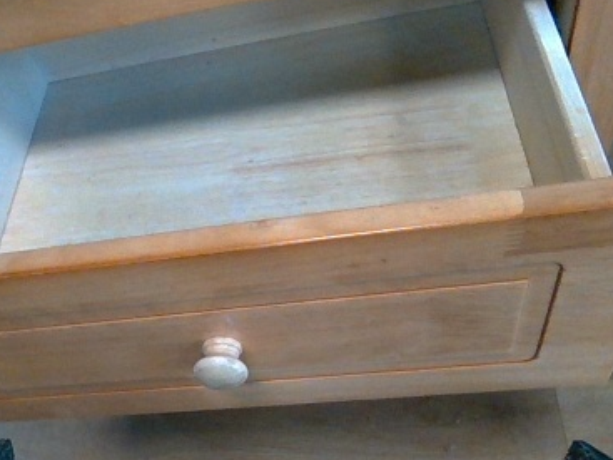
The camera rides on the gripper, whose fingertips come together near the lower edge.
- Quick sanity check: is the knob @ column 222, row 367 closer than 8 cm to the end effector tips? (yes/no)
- no
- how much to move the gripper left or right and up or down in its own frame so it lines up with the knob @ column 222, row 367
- left 0.8 cm / down 10.3 cm
